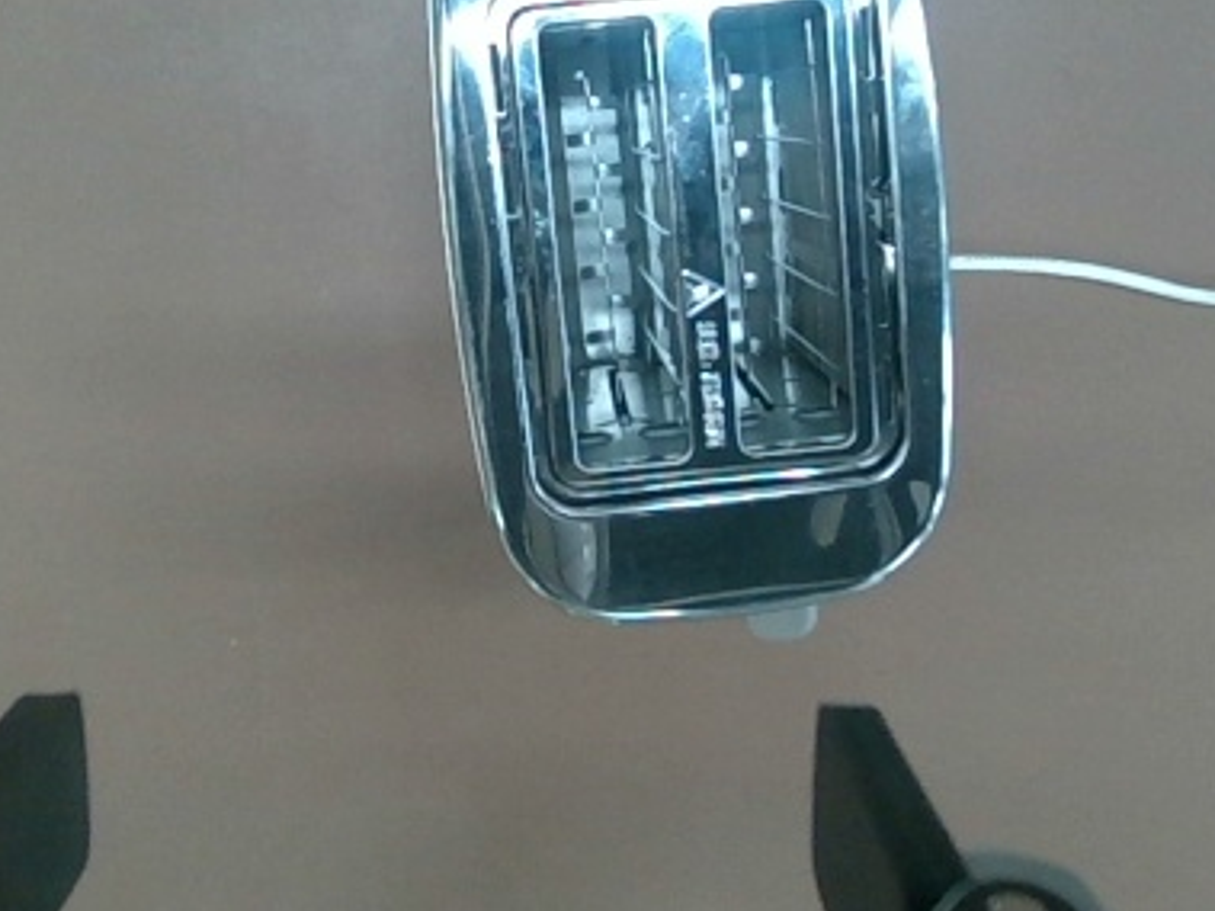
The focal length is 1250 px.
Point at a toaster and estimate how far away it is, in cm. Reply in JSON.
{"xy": [681, 229], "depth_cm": 39.0}
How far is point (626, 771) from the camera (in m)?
0.596
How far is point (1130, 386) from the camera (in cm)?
57.8
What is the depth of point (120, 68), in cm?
55.2
